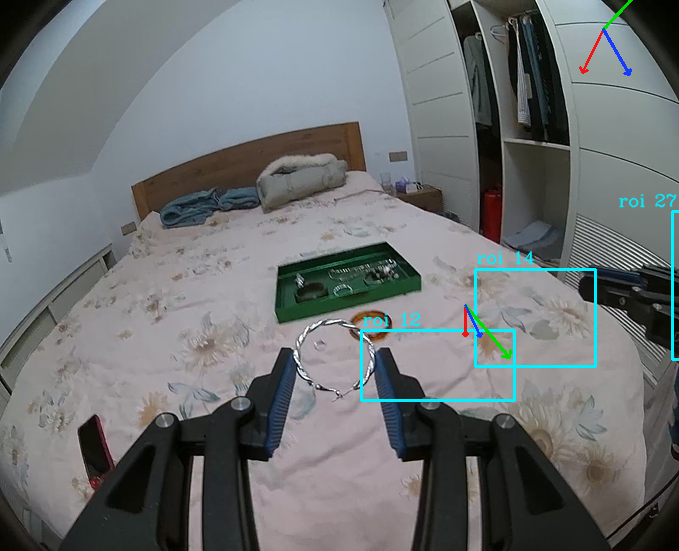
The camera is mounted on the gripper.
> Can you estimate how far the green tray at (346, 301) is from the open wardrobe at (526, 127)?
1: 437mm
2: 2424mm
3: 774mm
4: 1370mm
4
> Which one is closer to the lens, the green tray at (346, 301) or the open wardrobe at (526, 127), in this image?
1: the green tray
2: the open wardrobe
1
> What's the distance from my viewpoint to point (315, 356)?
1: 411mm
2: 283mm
1
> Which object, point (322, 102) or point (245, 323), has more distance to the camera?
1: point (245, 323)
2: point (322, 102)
2
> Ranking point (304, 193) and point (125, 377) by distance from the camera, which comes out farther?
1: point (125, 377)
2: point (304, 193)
2
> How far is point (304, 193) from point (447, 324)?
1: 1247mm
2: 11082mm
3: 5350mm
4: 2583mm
1
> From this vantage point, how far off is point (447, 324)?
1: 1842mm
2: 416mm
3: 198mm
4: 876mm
2
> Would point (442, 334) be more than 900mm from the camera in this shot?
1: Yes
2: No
2
